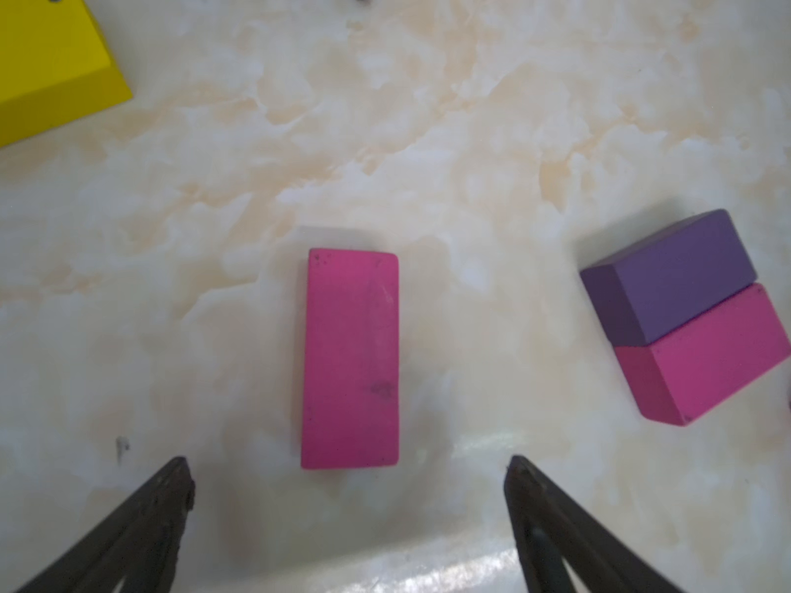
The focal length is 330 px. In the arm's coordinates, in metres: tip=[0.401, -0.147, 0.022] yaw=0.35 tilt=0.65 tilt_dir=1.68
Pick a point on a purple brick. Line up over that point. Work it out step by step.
Purple brick: at (673, 275)
Going straight down, the gripper lands at: (350, 477)
Gap right in the picture ≈ 0.119 m
Gap up in the picture ≈ 0.058 m
Picture right, in the arm's axes = (cos(yaw), sin(yaw)) = (cos(0.35), sin(0.35)) = (0.939, 0.343)
Picture up, in the arm's axes = (-sin(yaw), cos(yaw)) = (-0.343, 0.939)
Move = gap right × picture right + gap up × picture up = 0.119 × (0.939, 0.343) + 0.058 × (-0.343, 0.939) = (0.092, 0.095) m
Target = tip + move = (0.401, -0.147) + (0.092, 0.095) = (0.493, -0.052) m
Length of the move = √(0.092² + 0.095²) = 0.132 m
Lined up before the move (within 0.02 m)? 0.132 ≥ 0.02, so no
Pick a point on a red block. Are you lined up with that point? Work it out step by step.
Red block: at (689, 369)
Going straight down, the gripper lands at: (350, 477)
Gap right in the picture ≈ 0.120 m
Gap up in the picture ≈ 0.026 m
Picture right, in the arm's axes = (cos(yaw), sin(yaw)) = (cos(0.35), sin(0.35)) = (0.939, 0.343)
Picture up, in the arm's axes = (-sin(yaw), cos(yaw)) = (-0.343, 0.939)
Move = gap right × picture right + gap up × picture up = 0.120 × (0.939, 0.343) + 0.026 × (-0.343, 0.939) = (0.104, 0.066) m
Target = tip + move = (0.401, -0.147) + (0.104, 0.066) = (0.505, -0.081) m
Length of the move = √(0.104² + 0.066²) = 0.123 m
Lined up (within 0.02 m)? 0.123 ≥ 0.02, so no
